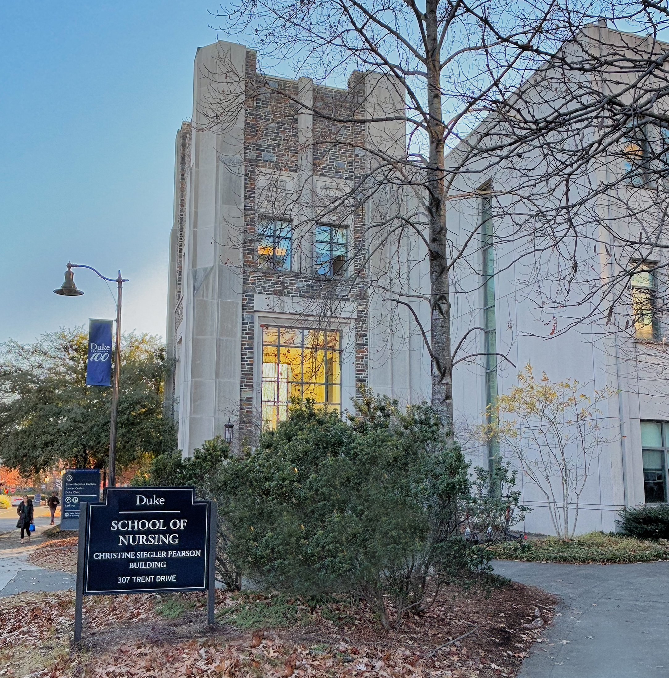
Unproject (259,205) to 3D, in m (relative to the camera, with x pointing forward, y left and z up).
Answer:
(9.96, 1.11, 1.96)

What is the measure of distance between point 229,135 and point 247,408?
28.5ft

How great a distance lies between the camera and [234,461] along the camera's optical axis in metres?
8.37

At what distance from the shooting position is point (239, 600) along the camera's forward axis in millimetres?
7914

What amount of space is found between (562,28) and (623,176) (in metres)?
1.60

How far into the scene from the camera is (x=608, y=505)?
15688 millimetres

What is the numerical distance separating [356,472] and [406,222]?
13.6ft

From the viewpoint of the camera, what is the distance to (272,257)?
395 inches

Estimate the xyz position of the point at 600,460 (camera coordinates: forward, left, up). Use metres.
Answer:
(15.95, -6.23, -2.85)

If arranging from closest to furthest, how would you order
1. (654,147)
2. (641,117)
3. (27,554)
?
1. (641,117)
2. (654,147)
3. (27,554)

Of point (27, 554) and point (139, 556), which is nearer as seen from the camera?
point (139, 556)

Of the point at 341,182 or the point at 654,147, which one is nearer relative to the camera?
the point at 654,147

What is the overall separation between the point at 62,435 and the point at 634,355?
19825 mm

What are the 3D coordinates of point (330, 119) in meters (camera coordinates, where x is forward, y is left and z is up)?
(8.39, 0.06, 2.71)

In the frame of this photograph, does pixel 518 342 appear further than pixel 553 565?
Yes

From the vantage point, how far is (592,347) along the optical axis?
1617 cm

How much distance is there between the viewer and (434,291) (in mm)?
9656

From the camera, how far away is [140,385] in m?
26.2

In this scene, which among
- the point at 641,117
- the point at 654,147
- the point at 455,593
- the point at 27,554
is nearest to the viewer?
the point at 641,117

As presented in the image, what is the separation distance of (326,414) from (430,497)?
1.97 m

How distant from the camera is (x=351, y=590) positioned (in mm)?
6535

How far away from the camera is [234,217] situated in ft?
63.0

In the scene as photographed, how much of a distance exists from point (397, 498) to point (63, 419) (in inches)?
850
